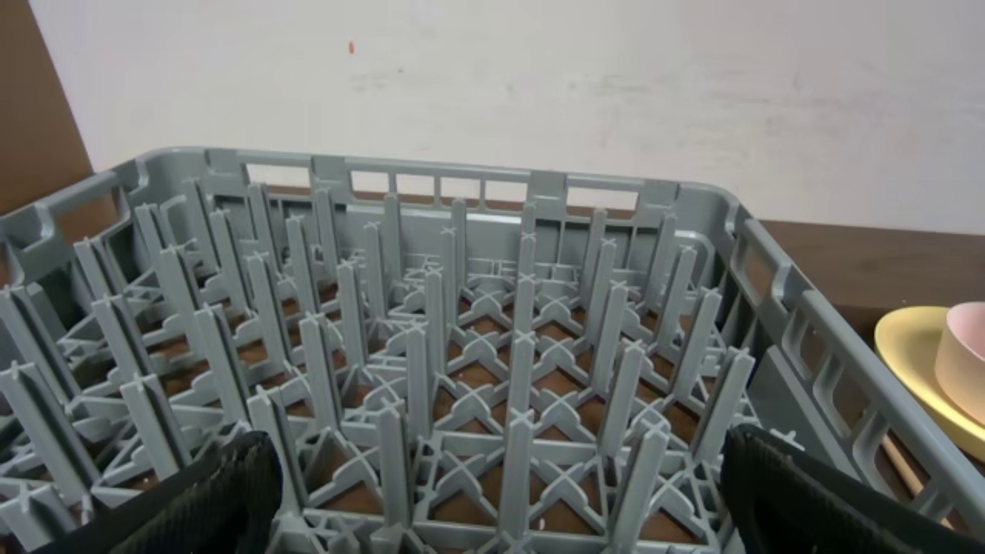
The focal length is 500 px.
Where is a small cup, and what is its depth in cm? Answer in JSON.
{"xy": [959, 367], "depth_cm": 32.8}
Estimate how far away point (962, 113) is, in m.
0.534
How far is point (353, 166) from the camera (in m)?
0.434
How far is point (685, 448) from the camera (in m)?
0.283
